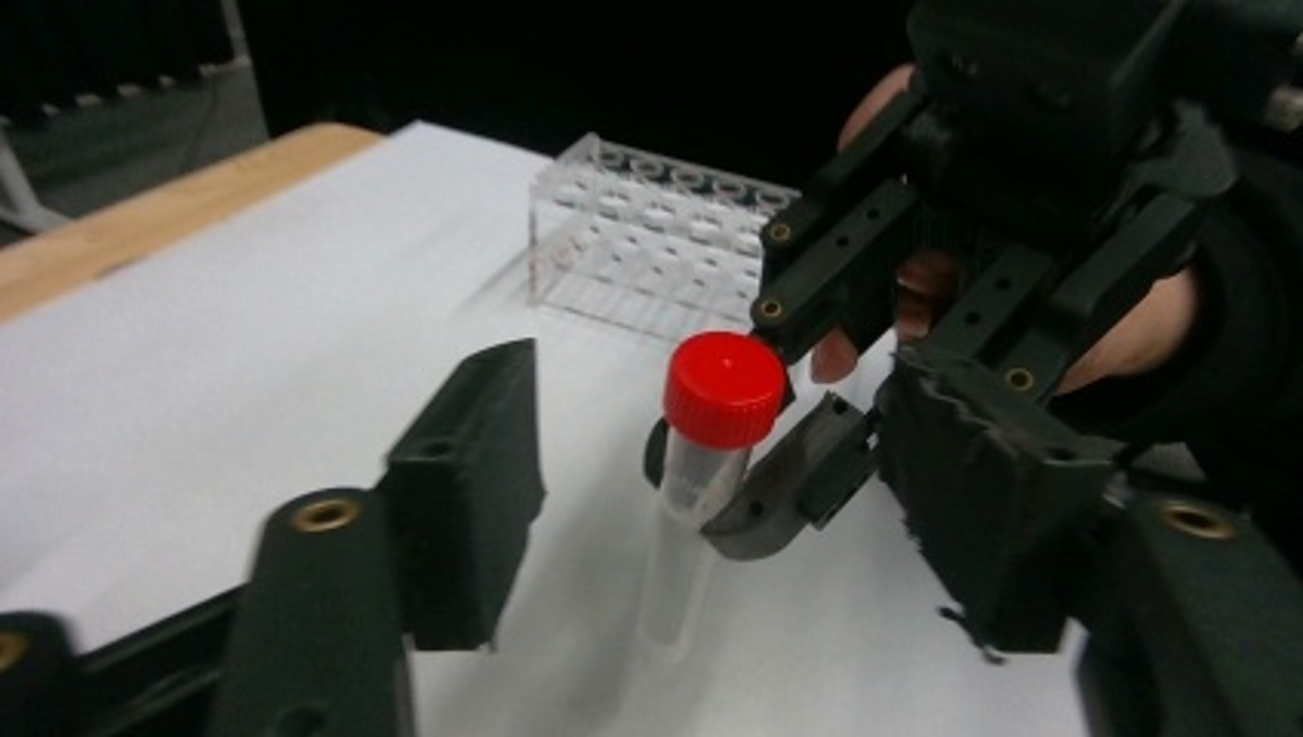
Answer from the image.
Input: how wide is the red cap seen at (726, 385), more than 0.8cm?
Output: yes
